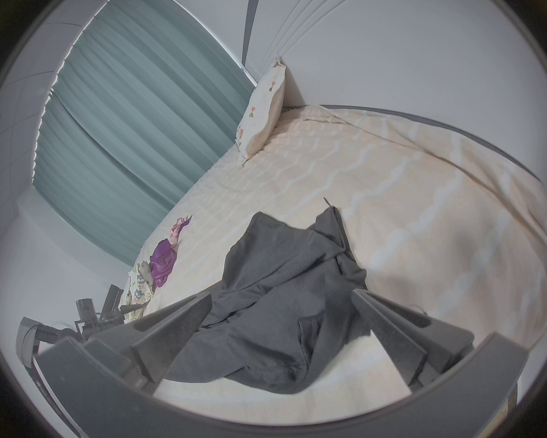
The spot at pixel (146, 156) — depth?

1254 mm

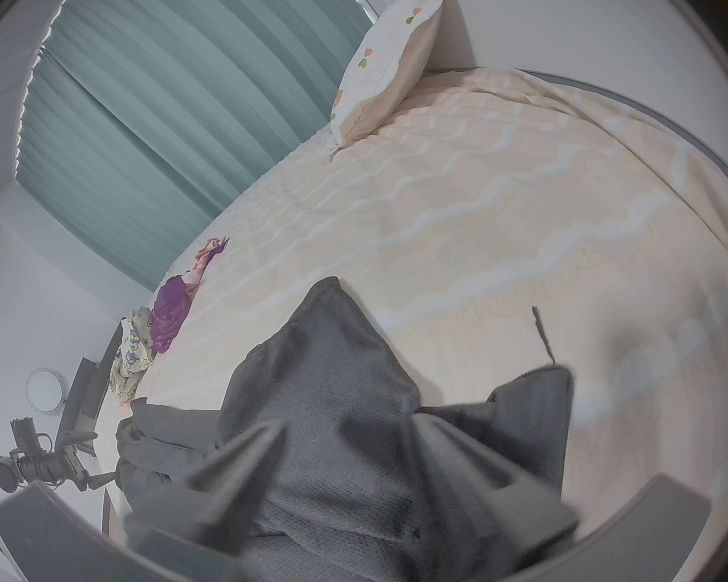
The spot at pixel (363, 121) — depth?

385 mm

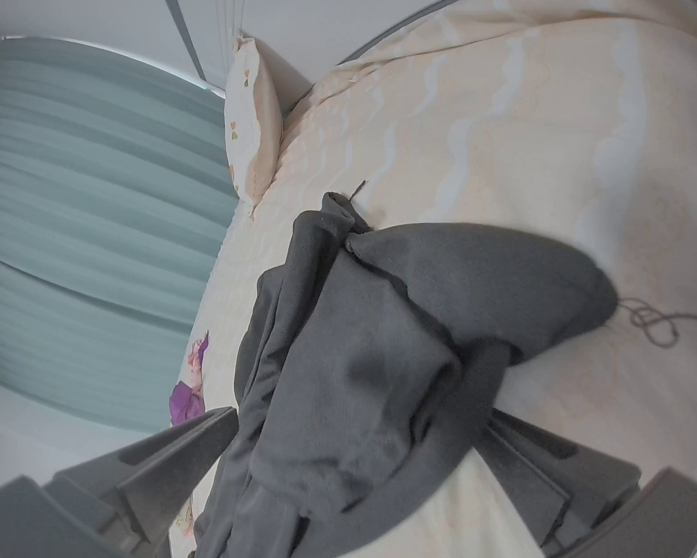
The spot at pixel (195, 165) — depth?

1174 mm

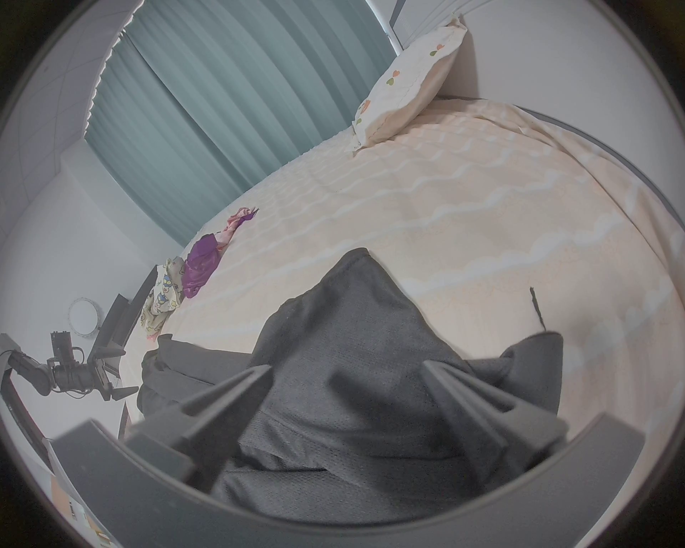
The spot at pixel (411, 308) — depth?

120 mm

